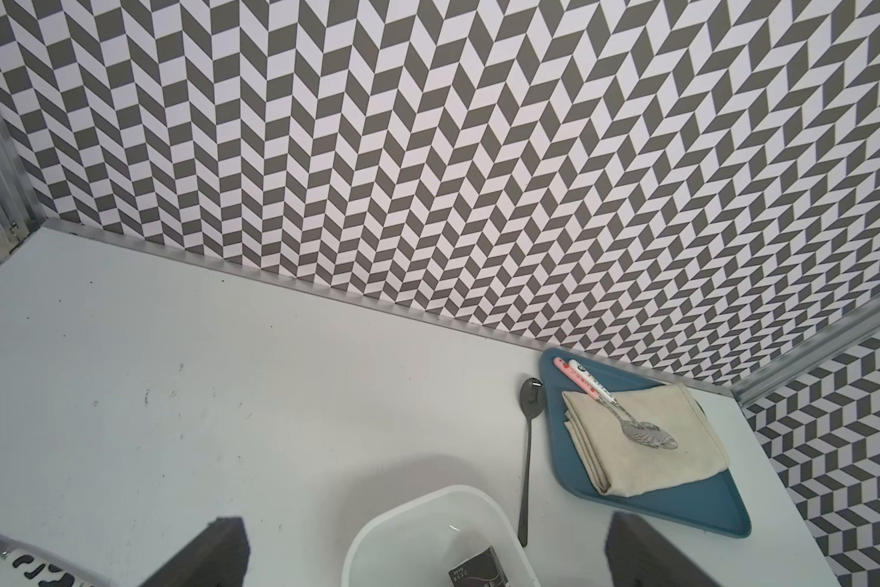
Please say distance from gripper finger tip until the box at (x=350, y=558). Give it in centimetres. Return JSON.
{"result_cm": 26.7}
